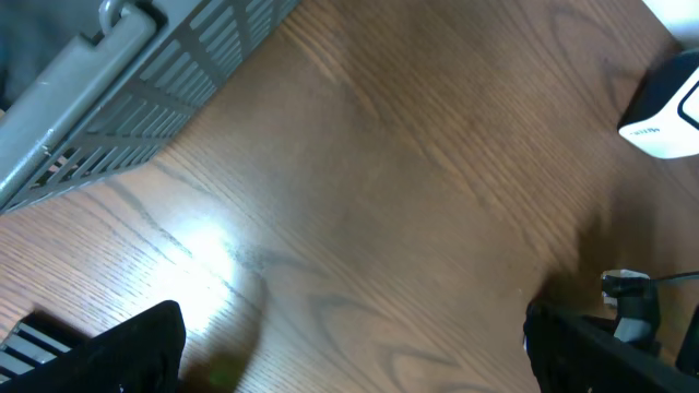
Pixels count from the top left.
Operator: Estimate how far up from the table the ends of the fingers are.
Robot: approximately 31.6 centimetres
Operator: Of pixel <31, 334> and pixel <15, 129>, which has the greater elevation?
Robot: pixel <15, 129>
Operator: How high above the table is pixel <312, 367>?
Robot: approximately 0.0 centimetres
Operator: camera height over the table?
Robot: approximately 40.6 centimetres
